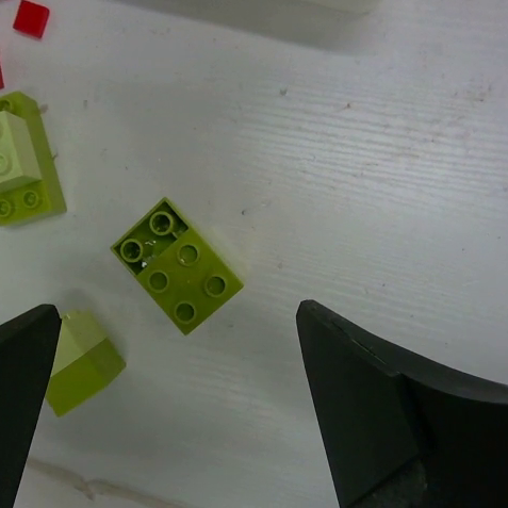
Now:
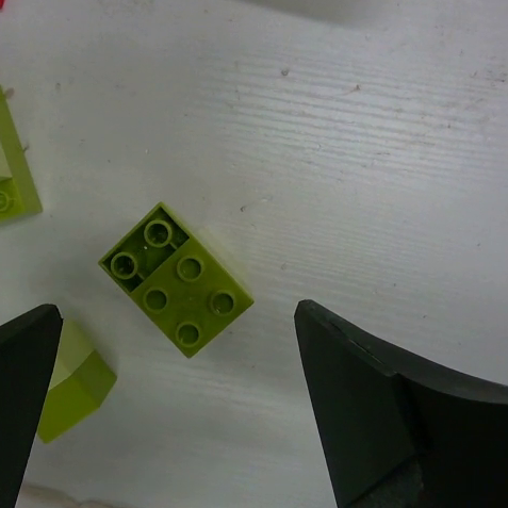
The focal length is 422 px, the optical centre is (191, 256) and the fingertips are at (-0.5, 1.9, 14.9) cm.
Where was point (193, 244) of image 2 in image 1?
[192, 234]
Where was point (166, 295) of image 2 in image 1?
[167, 277]
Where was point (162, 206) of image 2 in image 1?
[166, 200]
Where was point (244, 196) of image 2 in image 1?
[245, 201]
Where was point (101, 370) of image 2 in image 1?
[111, 354]
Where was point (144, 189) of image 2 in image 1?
[156, 193]
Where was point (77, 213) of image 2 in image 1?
[96, 213]
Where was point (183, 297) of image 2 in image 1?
[182, 279]
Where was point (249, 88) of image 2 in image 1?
[251, 106]
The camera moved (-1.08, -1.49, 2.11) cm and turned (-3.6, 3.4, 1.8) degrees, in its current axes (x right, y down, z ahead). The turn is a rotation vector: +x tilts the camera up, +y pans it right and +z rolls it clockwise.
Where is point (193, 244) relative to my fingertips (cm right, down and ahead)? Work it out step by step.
Match in image 1: (192, 234)
Lens distortion: small
Corrected for the turn = (192, 234) rotated by (3.6, -3.4, -1.8) degrees = (166, 208)
Disparity in y = 208 − 244 = -36 px
Pixels from centre = 208 − 256 = -48 px
Depth = (focal length × move down − pixels from centre × move ahead) ÷ disparity = (422 × (-1.49) − (-48) × 2.11) ÷ (-36) = (-628.78 − (-101.28)) ÷ (-36) = -527.5 ÷ (-36) = 14.7 cm
Right of the camera = (x − centre x) × depth ÷ focal length = (193 − 191) × 14.7 ÷ 422 = 0.1 cm
Down from the camera = (y − centre y) × depth ÷ focal length = (244 − 256) × 14.7 ÷ 422 = -0.4 cm
Offset = (right, down, depth) − fingertips = (0.1, -0.4, 14.7) − (-0.5, 1.9, 14.9) = (0.6, -2.3, -0.2) cm
Is that point where the fingertips would close? no
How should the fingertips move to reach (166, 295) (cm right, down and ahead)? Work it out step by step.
Match in image 1: (167, 277)
Lens distortion: small
Corrected for the turn = (167, 277) rotated by (3.6, -3.4, -1.8) degrees = (142, 252)
Disparity in y = 252 − 295 = -43 px
Pixels from centre = 252 − 256 = -4 px
Depth = (focal length × move down − pixels from centre × move ahead) ÷ disparity = (422 × (-1.49) − (-4) × 2.11) ÷ (-43) = (-628.78 − (-8.44)) ÷ (-43) = -620.34 ÷ (-43) = 14.4 cm
Right of the camera = (x − centre x) × depth ÷ focal length = (166 − 191) × 14.4 ÷ 422 = -0.9 cm
Down from the camera = (y − centre y) × depth ÷ focal length = (295 − 256) × 14.4 ÷ 422 = 1.3 cm
Offset = (right, down, depth) − fingertips = (-0.9, 1.3, 14.4) − (-0.5, 1.9, 14.9) = (-0.4, -0.6, -0.5) cm
Is that point where the fingertips would close? yes
